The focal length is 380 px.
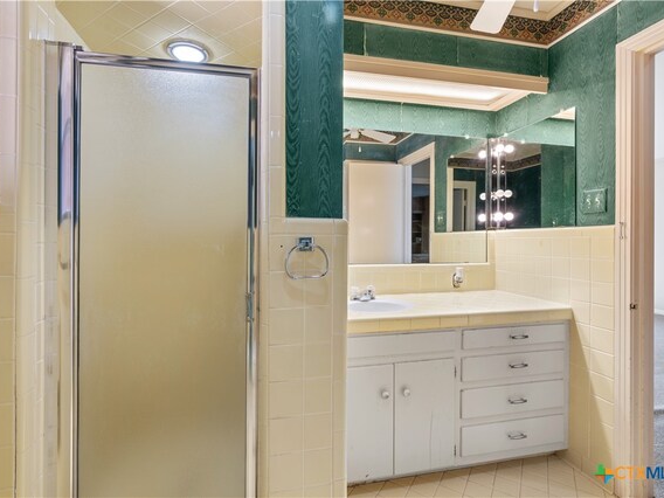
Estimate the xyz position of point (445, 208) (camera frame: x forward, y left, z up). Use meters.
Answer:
(2.56, -0.76, 0.27)

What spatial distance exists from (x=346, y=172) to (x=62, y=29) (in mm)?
1496

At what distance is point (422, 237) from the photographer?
8.19 feet

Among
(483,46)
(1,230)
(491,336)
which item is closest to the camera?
(1,230)

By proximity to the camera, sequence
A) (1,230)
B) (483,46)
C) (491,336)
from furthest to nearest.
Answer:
(483,46), (491,336), (1,230)

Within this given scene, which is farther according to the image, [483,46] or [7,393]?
[483,46]

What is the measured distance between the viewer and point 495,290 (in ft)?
8.73

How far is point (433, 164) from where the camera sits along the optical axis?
8.21 feet

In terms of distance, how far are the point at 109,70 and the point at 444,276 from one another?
2150mm

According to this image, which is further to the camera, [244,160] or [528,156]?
[528,156]

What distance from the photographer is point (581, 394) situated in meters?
2.07

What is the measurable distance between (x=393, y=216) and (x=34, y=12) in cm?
192

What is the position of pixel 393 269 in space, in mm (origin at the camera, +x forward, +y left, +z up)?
(2437, -393, -132)

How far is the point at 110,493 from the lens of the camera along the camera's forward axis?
134 centimetres

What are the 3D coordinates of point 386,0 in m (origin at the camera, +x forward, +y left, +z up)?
(2.17, -0.31, 1.42)

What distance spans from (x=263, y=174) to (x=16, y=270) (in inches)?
32.9

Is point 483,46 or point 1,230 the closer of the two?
point 1,230

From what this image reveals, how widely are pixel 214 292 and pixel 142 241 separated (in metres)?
0.31

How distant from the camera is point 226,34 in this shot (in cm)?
143

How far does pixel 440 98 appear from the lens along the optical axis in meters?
2.47

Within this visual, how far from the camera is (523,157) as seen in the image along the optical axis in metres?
2.53

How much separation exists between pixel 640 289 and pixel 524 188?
3.07 feet

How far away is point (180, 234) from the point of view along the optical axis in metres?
1.35
